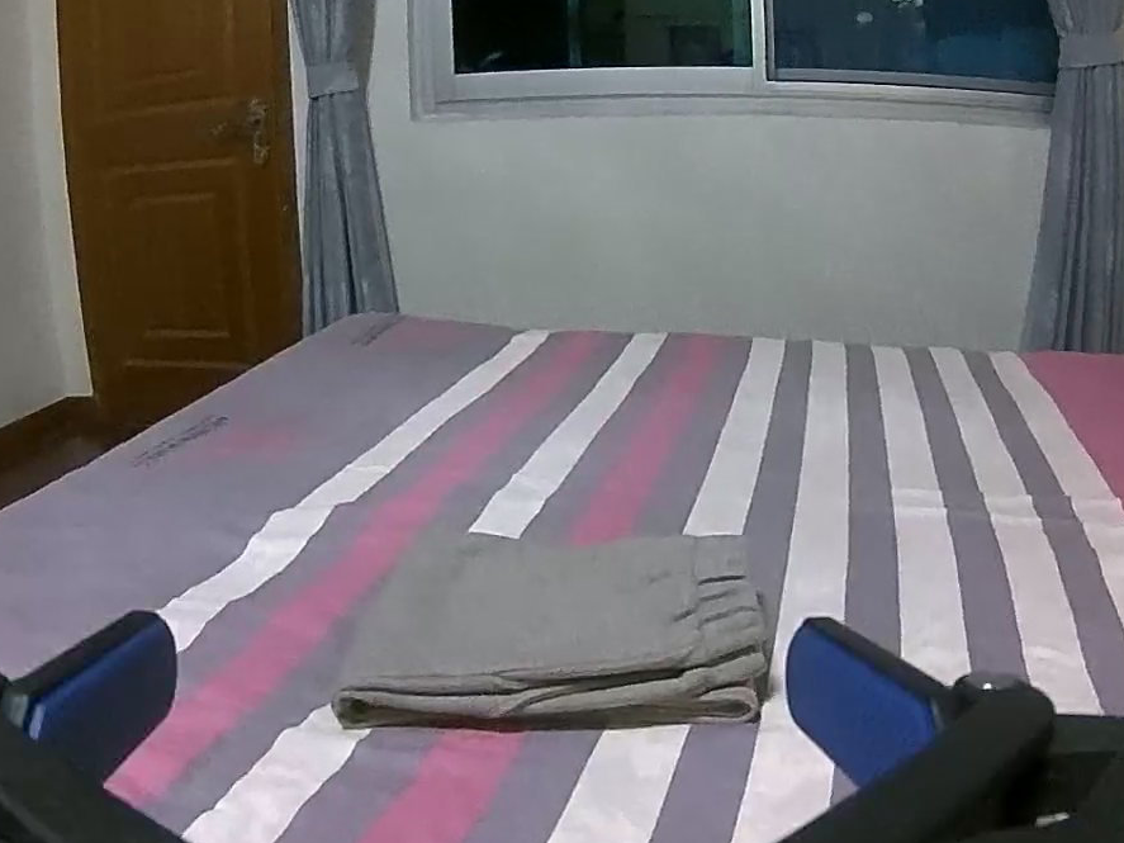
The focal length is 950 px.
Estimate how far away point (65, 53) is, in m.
2.548
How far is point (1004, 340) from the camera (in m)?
2.064
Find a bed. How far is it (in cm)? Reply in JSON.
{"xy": [1081, 620], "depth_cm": 66.1}
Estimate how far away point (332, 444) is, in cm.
115.7
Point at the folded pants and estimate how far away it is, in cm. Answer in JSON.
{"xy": [562, 652], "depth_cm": 62.8}
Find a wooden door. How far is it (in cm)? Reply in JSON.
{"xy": [175, 100], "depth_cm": 249.4}
